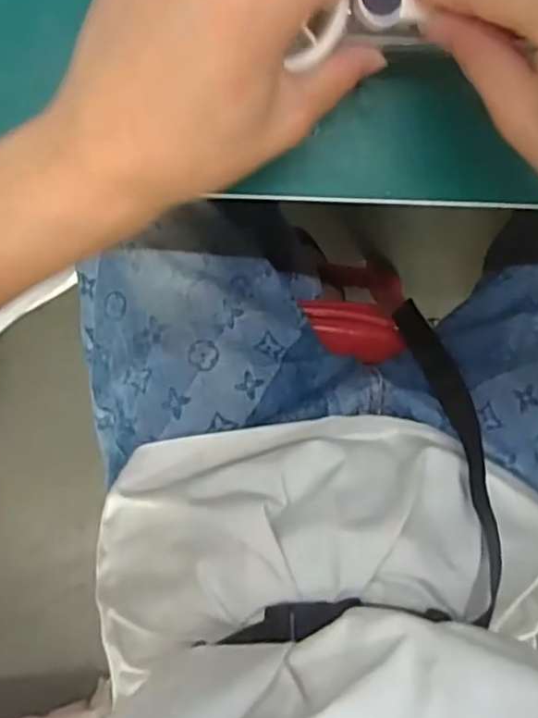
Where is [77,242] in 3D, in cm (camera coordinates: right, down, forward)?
(-6.1, -3.8, 21.2)

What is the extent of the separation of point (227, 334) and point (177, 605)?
0.575 ft

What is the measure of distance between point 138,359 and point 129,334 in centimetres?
1.9

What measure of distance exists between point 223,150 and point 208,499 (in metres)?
0.287

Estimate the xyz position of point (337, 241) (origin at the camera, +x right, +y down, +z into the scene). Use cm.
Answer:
(11.3, -19.3, 104.3)

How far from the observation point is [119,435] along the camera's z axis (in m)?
0.509

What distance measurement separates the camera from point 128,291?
18.95 inches

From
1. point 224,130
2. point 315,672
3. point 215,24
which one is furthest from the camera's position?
point 315,672

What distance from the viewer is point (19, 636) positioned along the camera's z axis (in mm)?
1222

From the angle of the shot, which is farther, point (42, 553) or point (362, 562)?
point (42, 553)

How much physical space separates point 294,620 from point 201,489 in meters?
0.098

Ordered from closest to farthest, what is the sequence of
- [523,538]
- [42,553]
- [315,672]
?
[315,672], [523,538], [42,553]

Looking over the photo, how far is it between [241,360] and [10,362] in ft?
2.153

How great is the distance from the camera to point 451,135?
0.273 metres

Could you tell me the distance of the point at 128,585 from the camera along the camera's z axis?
472 millimetres

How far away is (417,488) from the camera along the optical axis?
17.35 inches

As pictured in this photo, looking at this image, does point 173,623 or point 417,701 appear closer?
point 417,701

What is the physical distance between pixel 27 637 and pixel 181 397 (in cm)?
93.6

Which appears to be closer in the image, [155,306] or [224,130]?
[224,130]

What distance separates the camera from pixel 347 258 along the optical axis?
1.048m

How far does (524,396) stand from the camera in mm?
489

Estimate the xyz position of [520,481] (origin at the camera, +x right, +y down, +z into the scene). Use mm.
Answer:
(185, 88, 476)

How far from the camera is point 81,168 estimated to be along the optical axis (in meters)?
0.200
